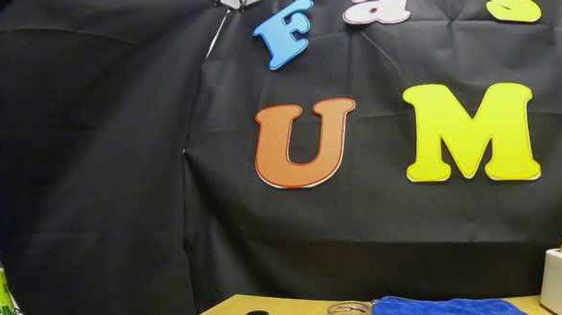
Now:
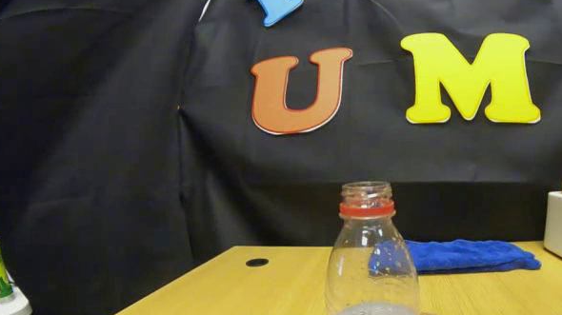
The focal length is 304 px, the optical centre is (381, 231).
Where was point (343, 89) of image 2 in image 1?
[345, 144]
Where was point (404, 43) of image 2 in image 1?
[406, 95]
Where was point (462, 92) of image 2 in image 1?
[463, 149]
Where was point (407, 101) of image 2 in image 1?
[408, 158]
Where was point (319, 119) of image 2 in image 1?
[321, 174]
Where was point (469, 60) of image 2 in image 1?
[470, 114]
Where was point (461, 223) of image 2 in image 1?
[458, 280]
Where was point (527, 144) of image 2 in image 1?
[526, 201]
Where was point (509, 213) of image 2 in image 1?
[506, 271]
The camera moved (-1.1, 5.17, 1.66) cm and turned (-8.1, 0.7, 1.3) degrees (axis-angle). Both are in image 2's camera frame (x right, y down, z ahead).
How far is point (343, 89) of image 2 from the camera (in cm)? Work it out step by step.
In image 1: (345, 144)
Lens distortion: too large to triangulate
Depth ≈ 70.6 cm
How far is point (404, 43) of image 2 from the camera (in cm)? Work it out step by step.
In image 1: (406, 95)
Lens distortion: too large to triangulate
Depth ≈ 65.7 cm
